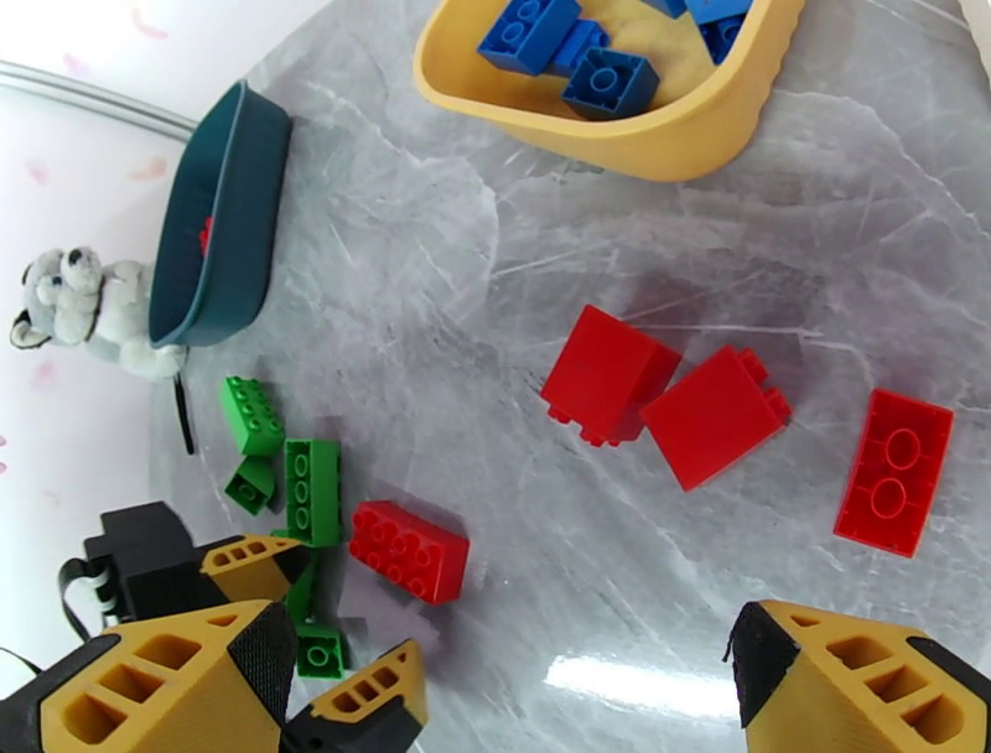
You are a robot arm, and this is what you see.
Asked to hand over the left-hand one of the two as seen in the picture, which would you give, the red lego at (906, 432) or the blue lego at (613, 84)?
the blue lego

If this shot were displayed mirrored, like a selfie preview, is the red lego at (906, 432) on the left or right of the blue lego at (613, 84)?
left

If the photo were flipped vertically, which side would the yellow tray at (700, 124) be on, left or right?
right

